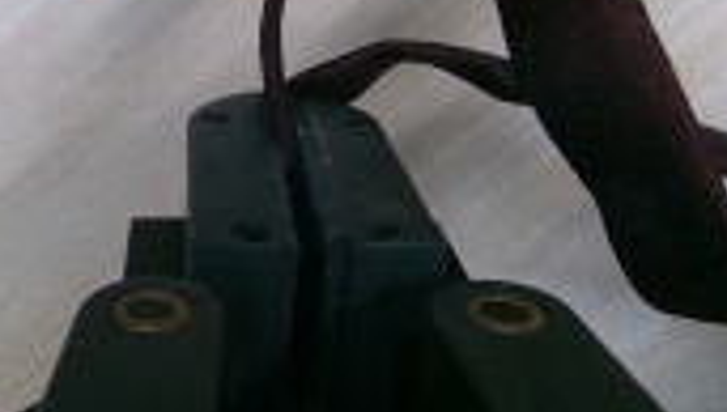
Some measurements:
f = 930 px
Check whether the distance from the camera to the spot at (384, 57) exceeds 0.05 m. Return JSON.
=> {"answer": true}
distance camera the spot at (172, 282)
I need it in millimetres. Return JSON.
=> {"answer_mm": 80}
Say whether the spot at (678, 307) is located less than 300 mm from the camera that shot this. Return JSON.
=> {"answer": true}
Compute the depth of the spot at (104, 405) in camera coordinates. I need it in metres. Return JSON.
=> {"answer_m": 0.06}
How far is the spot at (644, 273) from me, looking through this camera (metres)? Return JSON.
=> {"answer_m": 0.12}
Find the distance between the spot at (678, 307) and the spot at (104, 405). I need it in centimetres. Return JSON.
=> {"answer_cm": 9}
